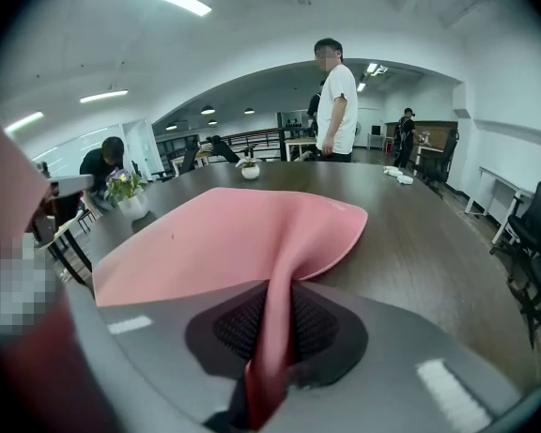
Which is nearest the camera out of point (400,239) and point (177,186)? Point (400,239)
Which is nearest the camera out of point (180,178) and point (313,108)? Point (180,178)
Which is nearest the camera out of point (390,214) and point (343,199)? Point (390,214)
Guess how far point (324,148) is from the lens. About 93.5 cm
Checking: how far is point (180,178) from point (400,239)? About 91.6 cm
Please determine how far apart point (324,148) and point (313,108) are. About 129.7 cm
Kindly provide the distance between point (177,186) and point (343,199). About 66.8 cm
